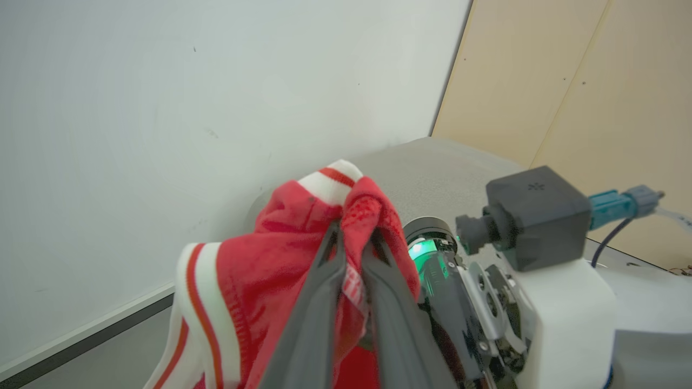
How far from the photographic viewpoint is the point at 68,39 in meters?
0.35

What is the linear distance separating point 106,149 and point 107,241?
18.3 centimetres

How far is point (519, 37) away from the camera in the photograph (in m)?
1.18

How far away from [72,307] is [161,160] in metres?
0.34

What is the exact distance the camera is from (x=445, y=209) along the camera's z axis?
24.34 inches

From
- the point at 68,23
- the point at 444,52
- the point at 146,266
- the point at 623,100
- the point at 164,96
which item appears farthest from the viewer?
the point at 444,52

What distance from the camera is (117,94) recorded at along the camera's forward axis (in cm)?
42.1

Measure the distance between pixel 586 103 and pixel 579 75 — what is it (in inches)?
4.89

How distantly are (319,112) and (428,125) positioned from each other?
38.18 inches

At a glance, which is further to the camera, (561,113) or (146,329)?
(561,113)

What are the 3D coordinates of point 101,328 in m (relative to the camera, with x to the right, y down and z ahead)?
(-0.529, 0.265, 0.546)

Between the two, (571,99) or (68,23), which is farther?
(571,99)

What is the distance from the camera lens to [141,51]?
42.3 cm

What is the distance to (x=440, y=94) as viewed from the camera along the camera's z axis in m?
1.51

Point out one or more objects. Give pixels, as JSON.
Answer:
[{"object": "red cloth", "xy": [259, 264]}]

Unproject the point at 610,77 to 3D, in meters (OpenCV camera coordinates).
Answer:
(1.086, -0.530, 1.018)

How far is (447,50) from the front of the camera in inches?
54.12

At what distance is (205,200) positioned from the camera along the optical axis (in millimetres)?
632
